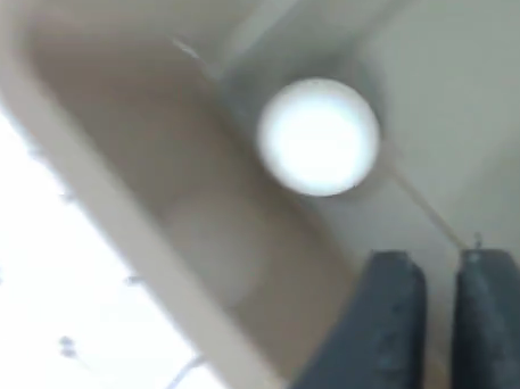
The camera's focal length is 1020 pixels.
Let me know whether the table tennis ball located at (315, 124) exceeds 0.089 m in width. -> No
